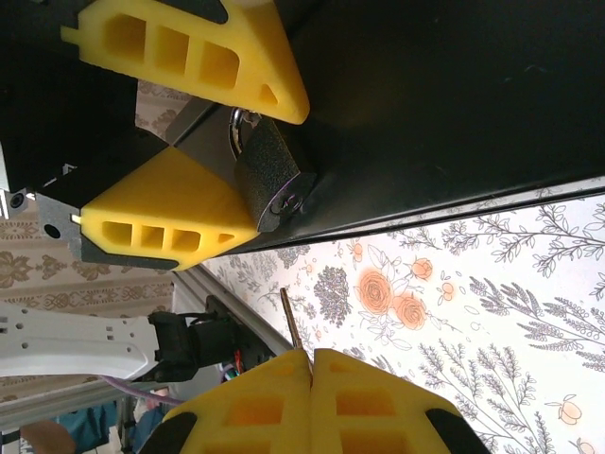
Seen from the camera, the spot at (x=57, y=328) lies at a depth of 361 mm.
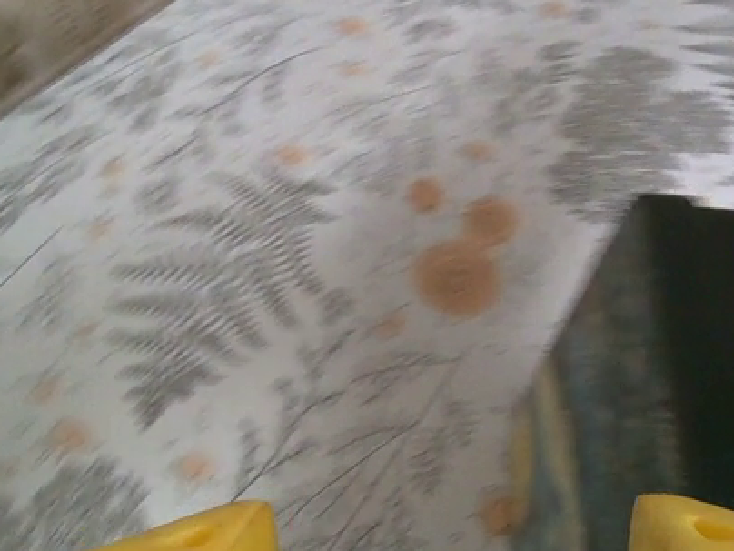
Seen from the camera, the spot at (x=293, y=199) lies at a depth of 394 mm.
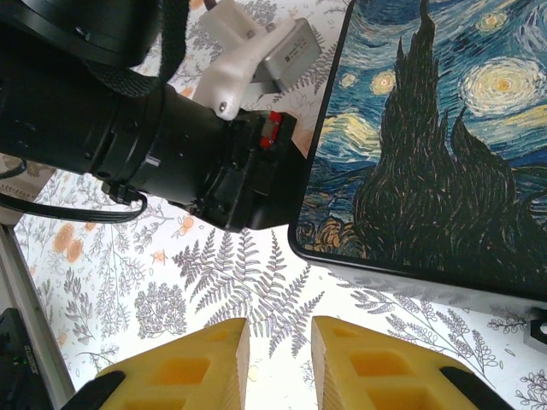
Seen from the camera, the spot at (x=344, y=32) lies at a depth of 205 mm.
